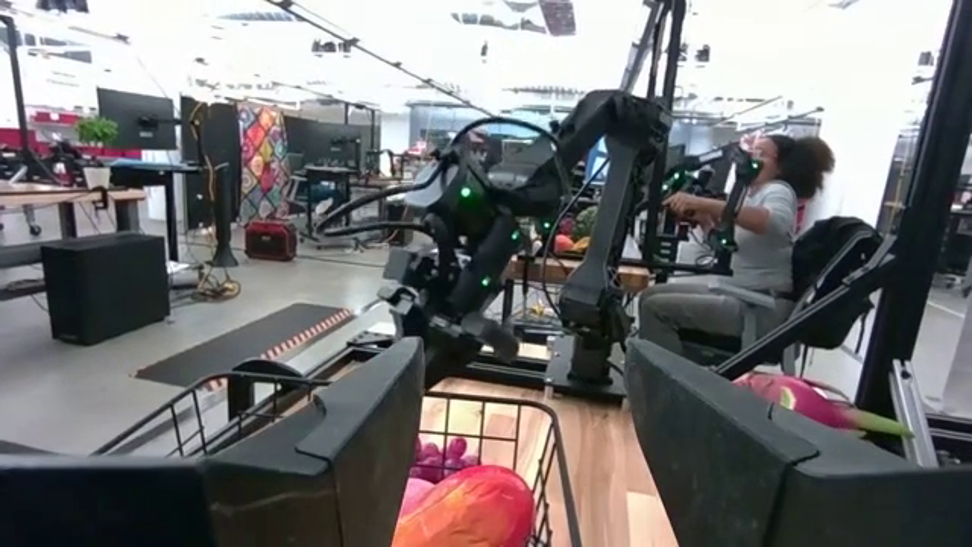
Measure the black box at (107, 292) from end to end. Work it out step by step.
True span ≈ 58.6 cm
Endpoints: (101, 236), (113, 336)
Apparent span = sqrt((113 - 101)^2 + (336 - 236)^2) = 101 px
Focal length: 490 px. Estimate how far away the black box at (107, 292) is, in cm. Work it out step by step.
Distance = focal length * true span / apparent span = 490 * 58.6 / 101 = 284.3 cm
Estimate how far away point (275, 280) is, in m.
4.253
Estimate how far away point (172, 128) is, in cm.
375.4
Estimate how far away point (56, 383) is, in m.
2.331
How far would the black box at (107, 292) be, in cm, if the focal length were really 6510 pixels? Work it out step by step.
Distance = focal length * true span / apparent span = 6510 * 58.6 / 101 = 3777.1 cm
